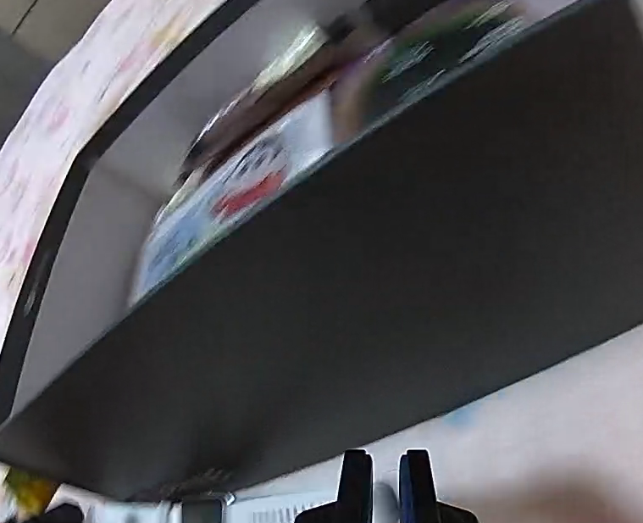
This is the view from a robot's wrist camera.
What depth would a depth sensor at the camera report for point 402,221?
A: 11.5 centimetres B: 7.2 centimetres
A
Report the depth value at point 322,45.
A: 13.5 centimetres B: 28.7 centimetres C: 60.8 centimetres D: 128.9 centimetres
B
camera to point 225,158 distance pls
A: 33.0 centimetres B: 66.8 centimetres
A
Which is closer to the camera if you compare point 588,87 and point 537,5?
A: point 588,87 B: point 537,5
A
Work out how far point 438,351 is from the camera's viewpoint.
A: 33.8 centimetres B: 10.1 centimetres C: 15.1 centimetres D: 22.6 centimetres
C
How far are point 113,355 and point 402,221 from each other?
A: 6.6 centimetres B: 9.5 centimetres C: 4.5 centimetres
B
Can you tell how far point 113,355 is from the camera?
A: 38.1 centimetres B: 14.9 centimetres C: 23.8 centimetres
B
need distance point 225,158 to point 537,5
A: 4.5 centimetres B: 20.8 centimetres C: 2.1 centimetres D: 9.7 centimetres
B
